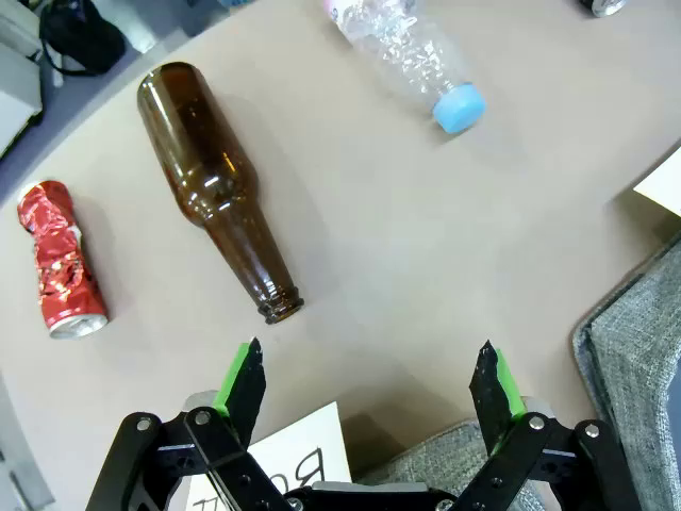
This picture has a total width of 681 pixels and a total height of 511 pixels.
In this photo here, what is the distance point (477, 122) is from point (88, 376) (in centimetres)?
36.8

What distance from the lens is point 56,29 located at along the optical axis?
103.6cm

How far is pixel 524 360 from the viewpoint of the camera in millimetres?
223

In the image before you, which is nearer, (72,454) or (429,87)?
(429,87)

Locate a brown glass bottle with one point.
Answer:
(218,186)

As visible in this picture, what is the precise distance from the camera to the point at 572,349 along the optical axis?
0.715ft

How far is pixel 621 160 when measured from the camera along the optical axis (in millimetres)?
221

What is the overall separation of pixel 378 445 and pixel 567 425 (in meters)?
0.13

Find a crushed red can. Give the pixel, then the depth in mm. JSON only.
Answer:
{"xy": [61, 261], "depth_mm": 244}

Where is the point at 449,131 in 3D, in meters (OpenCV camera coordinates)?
(0.067, -0.080, 0.223)

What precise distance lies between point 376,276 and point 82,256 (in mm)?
231

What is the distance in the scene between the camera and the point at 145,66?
1374 mm

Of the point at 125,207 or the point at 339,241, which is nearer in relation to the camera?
the point at 339,241

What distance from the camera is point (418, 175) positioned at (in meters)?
0.24

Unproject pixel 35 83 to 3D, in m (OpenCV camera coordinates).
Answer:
(-1.617, -0.940, 1.421)

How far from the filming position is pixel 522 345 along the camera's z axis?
224 mm

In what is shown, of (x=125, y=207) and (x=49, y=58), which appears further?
(x=49, y=58)

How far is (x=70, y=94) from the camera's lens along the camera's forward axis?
144.9 centimetres
